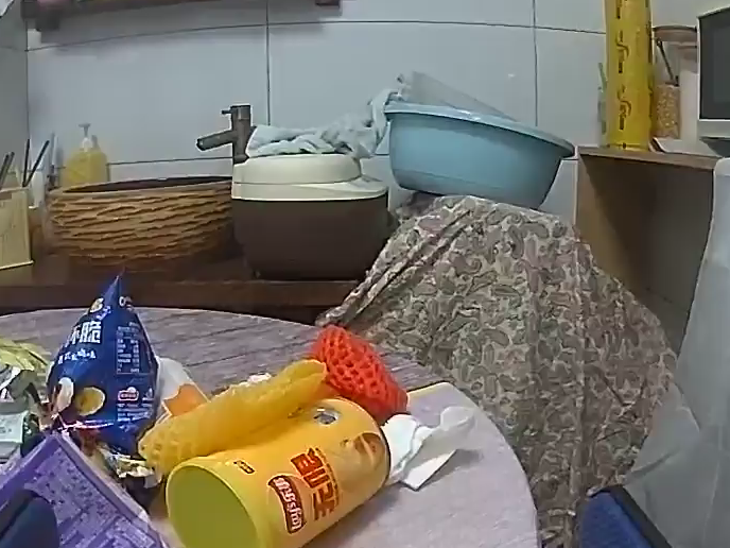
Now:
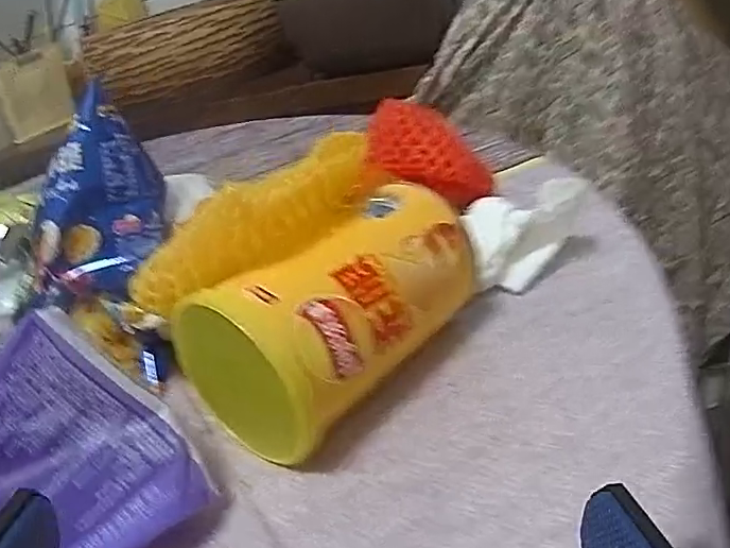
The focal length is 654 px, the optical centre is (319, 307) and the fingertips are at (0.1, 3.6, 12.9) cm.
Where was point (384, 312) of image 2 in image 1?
[323, 491]
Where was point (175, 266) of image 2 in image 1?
[181, 437]
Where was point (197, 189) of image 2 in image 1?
[177, 374]
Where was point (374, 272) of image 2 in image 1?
[319, 462]
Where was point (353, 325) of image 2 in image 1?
[302, 496]
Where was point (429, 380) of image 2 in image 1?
[344, 544]
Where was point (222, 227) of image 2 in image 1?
[219, 416]
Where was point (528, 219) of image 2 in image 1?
[430, 434]
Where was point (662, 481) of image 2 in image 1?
out of view
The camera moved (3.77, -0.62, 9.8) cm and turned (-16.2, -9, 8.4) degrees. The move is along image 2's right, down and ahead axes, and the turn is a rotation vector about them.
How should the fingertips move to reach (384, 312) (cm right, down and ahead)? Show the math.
Same point in image 1: (323, 491)
Lens distortion: small
Without the rotation = (323, 491) rotated by (16.2, 9, -8.4) degrees = (438, 293)
Parallax in x = 438 − 384 = 54 px
Pixels from centre = 438 − 319 = 119 px
Depth = (focal length × move right − pixels from centre × move ahead) ÷ parallax = (654 × 3.77 − 119 × 9.8) ÷ 54 = (2465.58 − 1166.2) ÷ 54 = 1299.38 ÷ 54 = 24.1 cm
Right of the camera = (x − centre x) × depth ÷ focal length = (384 − 319) × 24.1 ÷ 654 = 2.4 cm
Down from the camera = (y − centre y) × depth ÷ focal length = (312 − 307) × 24.1 ÷ 654 = 0.2 cm
Offset = (right, down, depth) − fingertips = (2.4, 0.2, 24.1) − (0.1, 3.6, 12.9) = (2.3, -3.4, 11.2) cm
If I closed now, would that point be between the fingertips? no
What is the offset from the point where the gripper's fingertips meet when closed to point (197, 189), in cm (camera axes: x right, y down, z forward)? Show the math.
Same point in image 1: (177, 374)
Lens distortion: small
Without the rotation = (177, 374) rotated by (16.2, 9, -8.4) degrees = (279, 201)
Parallax in x = 279 − 197 = 82 px
Pixels from centre = 279 − 319 = -40 px
Depth = (focal length × move right − pixels from centre × move ahead) ÷ parallax = (654 × 3.77 − (-40) × 9.8) ÷ 82 = (2465.58 − (-392)) ÷ 82 = 2857.58 ÷ 82 = 34.8 cm
Right of the camera = (x − centre x) × depth ÷ focal length = (197 − 319) × 34.8 ÷ 654 = -6.5 cm
Down from the camera = (y − centre y) × depth ÷ focal length = (189 − 307) × 34.8 ÷ 654 = -6.3 cm
Offset = (right, down, depth) − fingertips = (-6.5, -6.3, 34.8) − (0.1, 3.6, 12.9) = (-6.6, -9.9, 21.9) cm
If I closed now, would that point be between the fingertips? no
